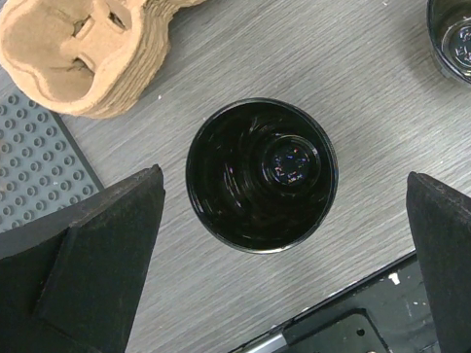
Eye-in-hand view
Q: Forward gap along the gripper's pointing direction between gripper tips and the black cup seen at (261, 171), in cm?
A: 10 cm.
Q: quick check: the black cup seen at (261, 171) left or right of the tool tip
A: Left.
